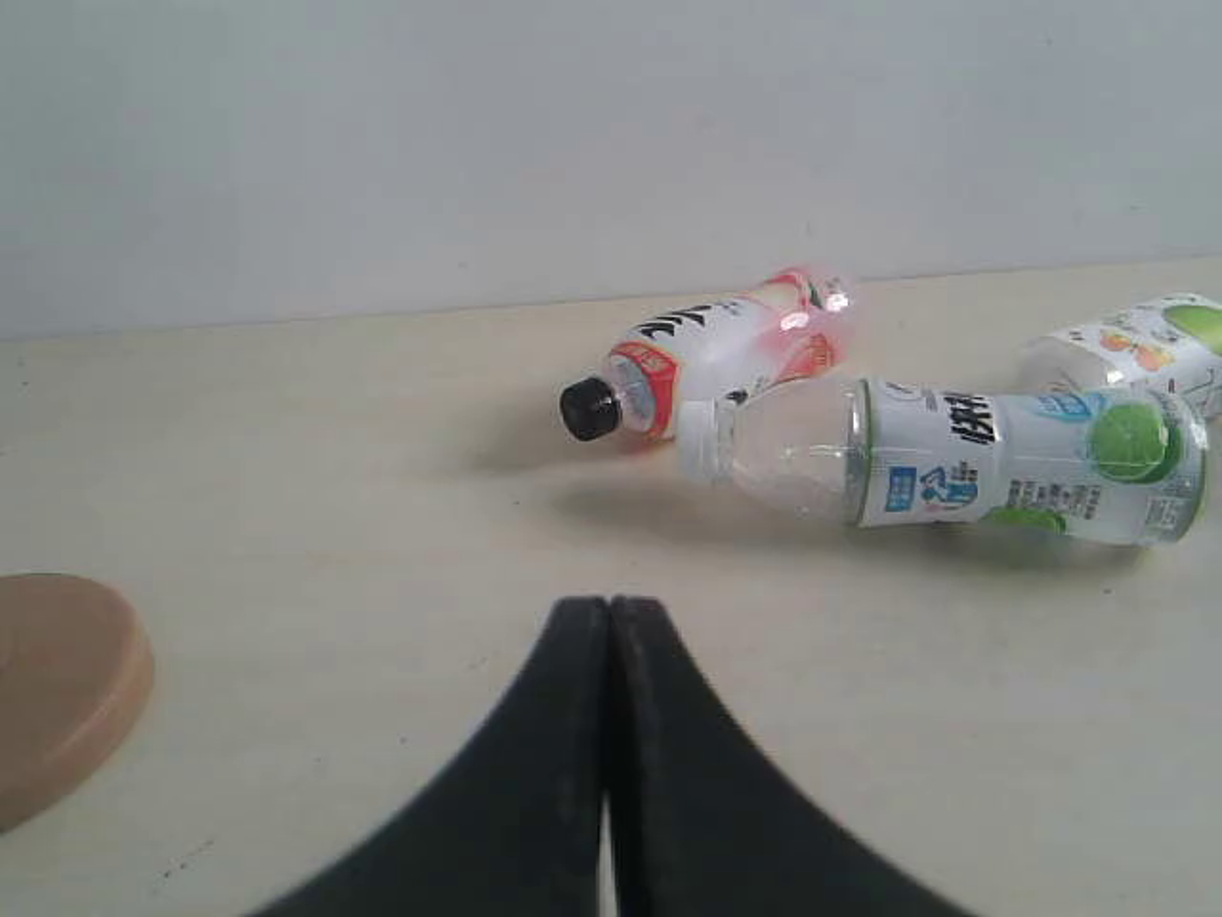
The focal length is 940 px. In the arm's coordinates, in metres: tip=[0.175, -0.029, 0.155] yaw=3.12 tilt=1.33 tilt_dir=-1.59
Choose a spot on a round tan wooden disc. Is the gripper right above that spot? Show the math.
Round tan wooden disc: at (58, 690)
Going straight down, the gripper lands: below the picture
Offset right in the picture ~ -0.210 m
Offset up in the picture ~ 0.151 m
Picture right, in the arm's axes = (cos(yaw), sin(yaw)) = (cos(3.12), sin(3.12)) = (-1.000, 0.022)
Picture up, in the arm's axes = (-sin(yaw), cos(yaw)) = (-0.022, -1.000)
Move = offset right * picture right + offset up * picture up = -0.210 * (-1.000, 0.022) + 0.151 * (-0.022, -1.000) = (0.207, -0.156) m
Goal = tip + move = (0.175, -0.029) + (0.207, -0.156) = (0.382, -0.185) m
Distance to move = sqrt(0.207**2 + (-0.156)**2) = 0.259 m
Lined up (within 0.02 m)? 0.259 >= 0.02, so no
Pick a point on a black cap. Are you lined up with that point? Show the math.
Black cap: at (590, 409)
Going straight down, the gripper lands: below the picture
Offset right in the picture ~ -0.016 m
Offset up in the picture ~ 0.314 m
Picture right, in the arm's axes = (cos(yaw), sin(yaw)) = (cos(3.12), sin(3.12)) = (-1.000, 0.022)
Picture up, in the arm's axes = (-sin(yaw), cos(yaw)) = (-0.022, -1.000)
Move = offset right * picture right + offset up * picture up = -0.016 * (-1.000, 0.022) + 0.314 * (-0.022, -1.000) = (0.009, -0.314) m
Goal = tip + move = (0.175, -0.029) + (0.009, -0.314) = (0.184, -0.343) m
Distance to move = sqrt(0.009**2 + (-0.314)**2) = 0.314 m
Lined up (within 0.02 m)? 0.314 >= 0.02, so no
